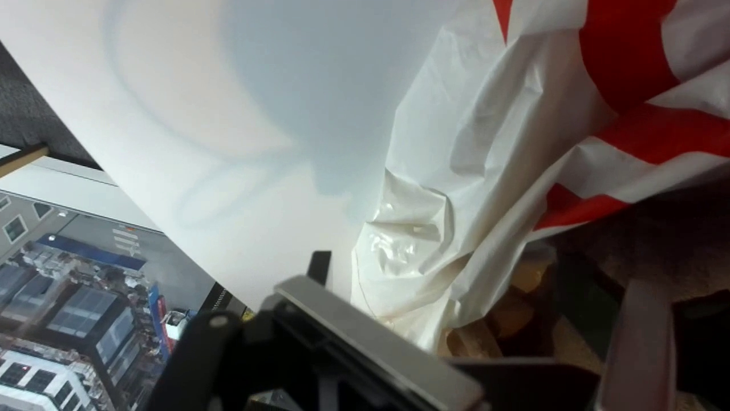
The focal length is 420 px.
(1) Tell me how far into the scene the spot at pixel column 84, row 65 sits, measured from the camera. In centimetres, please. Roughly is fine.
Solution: 21 centimetres
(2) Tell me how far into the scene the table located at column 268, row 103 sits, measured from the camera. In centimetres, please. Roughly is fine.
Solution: 21 centimetres
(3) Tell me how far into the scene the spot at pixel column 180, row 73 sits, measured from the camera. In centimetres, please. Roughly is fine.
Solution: 21 centimetres
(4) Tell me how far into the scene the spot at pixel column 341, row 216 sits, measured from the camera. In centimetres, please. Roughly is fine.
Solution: 25 centimetres
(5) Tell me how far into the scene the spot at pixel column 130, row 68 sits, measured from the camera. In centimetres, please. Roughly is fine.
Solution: 21 centimetres
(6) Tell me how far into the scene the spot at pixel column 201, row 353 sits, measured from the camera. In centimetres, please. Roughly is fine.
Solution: 9 centimetres
